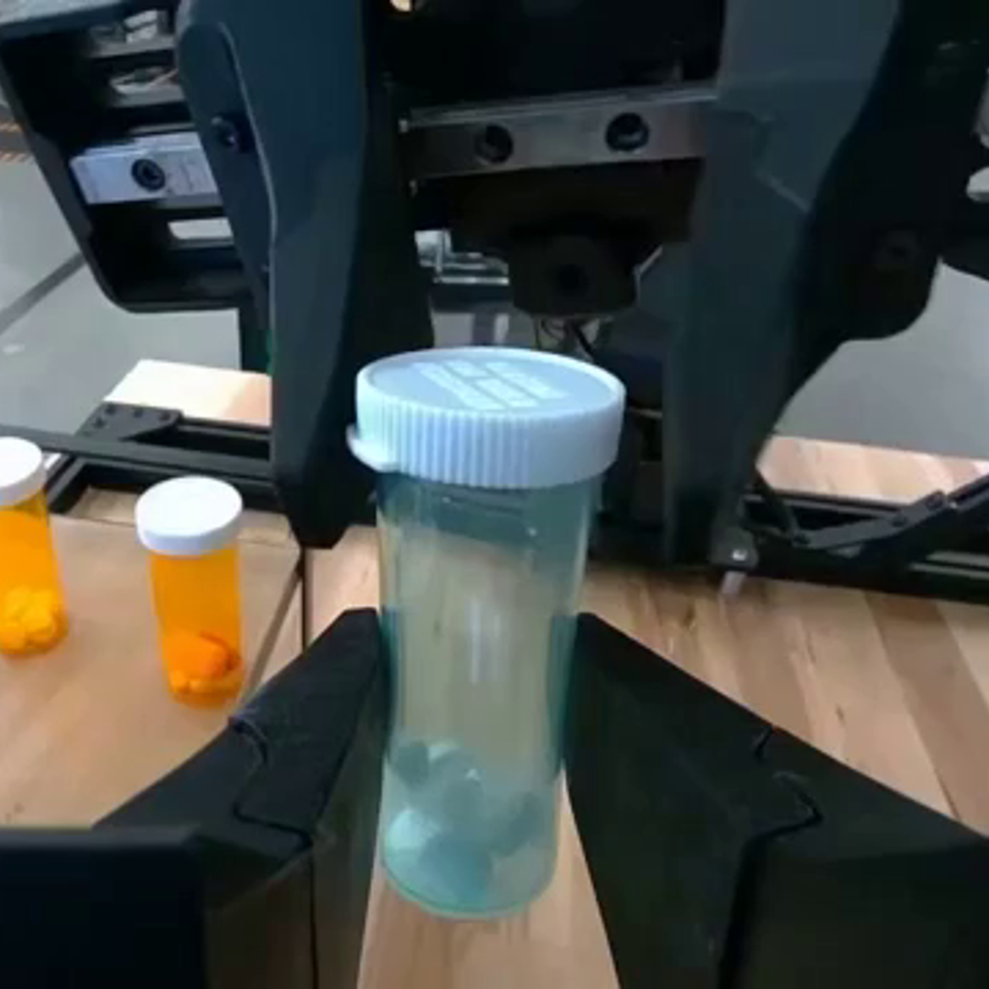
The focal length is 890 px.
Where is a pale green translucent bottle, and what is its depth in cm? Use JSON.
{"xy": [468, 688], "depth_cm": 9.4}
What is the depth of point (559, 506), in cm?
8.9
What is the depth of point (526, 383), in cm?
9.4
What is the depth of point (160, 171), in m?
0.155
